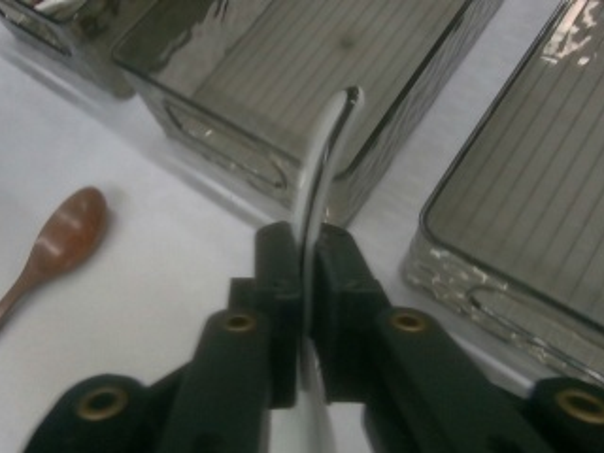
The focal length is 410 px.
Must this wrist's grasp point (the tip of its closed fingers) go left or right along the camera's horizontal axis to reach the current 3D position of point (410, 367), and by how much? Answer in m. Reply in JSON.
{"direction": "right", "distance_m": 0.017}

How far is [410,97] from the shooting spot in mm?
207

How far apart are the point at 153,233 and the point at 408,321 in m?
0.221

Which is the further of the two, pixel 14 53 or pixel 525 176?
pixel 14 53

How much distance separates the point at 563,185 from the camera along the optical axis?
0.824ft

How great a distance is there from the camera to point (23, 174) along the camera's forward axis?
28.5 centimetres

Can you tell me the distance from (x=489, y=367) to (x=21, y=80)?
1.295 feet

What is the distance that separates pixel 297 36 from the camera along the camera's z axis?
30.6cm

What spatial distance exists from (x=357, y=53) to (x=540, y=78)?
118 millimetres

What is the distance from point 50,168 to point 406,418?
311 mm

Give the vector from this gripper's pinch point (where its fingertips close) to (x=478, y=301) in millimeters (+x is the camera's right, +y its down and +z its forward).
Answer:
(82, 28, 83)

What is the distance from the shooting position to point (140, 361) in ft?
0.767

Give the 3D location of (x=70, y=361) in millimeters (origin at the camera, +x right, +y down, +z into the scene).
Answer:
(-141, 82, 236)

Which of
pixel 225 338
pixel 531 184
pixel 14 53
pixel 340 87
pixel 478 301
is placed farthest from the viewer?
pixel 14 53

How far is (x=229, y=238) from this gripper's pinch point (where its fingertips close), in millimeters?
150

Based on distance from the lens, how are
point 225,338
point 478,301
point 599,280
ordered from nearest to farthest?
point 225,338, point 478,301, point 599,280

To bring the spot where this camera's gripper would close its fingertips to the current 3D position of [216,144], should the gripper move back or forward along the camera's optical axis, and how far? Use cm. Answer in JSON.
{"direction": "forward", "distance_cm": 11.9}

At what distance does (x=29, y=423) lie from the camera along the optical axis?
0.739ft

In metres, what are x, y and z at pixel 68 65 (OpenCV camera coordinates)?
(-0.185, -0.128, 0.307)

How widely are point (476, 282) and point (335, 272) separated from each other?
117 millimetres

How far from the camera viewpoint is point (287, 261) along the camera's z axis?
0.282 ft

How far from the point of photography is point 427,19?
0.300 meters

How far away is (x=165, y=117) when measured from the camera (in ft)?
0.821

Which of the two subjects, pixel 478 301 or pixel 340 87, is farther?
pixel 340 87

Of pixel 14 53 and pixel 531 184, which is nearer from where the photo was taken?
pixel 531 184

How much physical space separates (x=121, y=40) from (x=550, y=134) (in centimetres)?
25.8

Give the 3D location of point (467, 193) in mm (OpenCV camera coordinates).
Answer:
(97, -20, 252)
